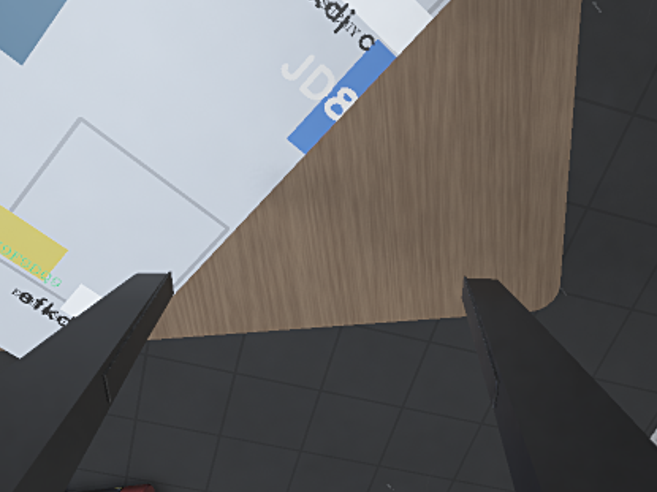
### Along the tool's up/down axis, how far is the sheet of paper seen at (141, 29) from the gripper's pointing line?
up by 48mm

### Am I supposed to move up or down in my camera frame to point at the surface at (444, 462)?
down

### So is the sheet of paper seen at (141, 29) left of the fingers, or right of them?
left

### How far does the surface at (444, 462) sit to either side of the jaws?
right by 50mm

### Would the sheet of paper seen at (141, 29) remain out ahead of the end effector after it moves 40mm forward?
yes

